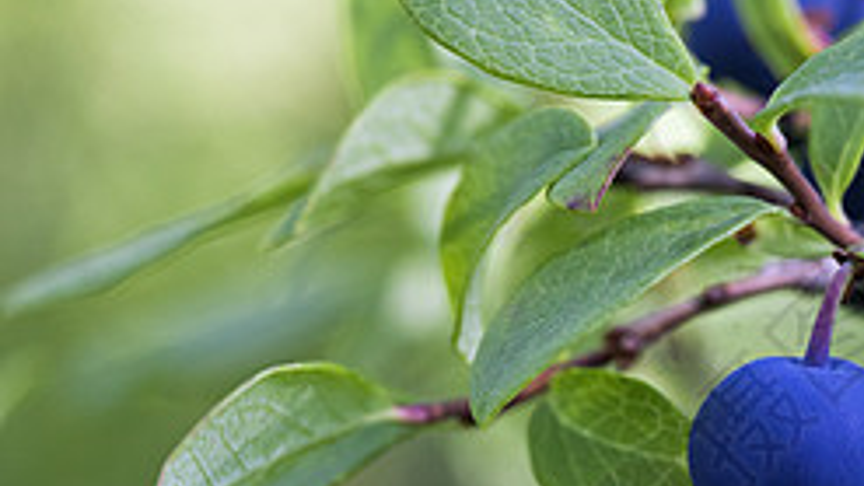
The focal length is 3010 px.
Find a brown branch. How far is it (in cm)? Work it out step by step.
Pixel: (638, 337)
Opposite edges: (404, 421), (827, 263)
Size in the image = √((827 − 404)² + (421 − 263)²) = 452 px
Real size ≈ 2.1 cm
Distance = focal length × real size ÷ size in the image = 3010 × 2.1 ÷ 452 = 14.0 cm
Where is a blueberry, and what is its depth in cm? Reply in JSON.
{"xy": [806, 456], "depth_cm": 12.3}
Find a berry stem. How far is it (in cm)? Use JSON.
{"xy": [827, 316], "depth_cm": 12.7}
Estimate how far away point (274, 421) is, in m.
0.134
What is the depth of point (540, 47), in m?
0.122
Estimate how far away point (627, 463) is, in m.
0.134
